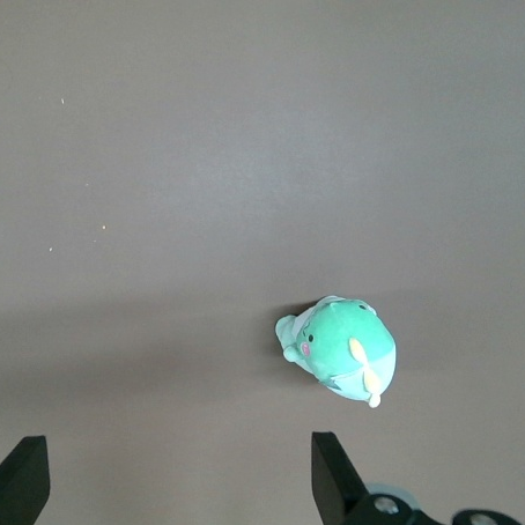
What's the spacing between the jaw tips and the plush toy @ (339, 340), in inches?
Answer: About 13.3 in.
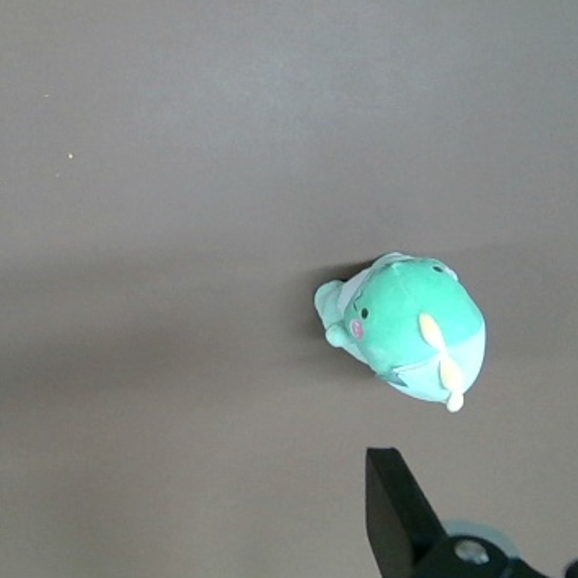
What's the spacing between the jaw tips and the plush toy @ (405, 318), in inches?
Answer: About 13.3 in.
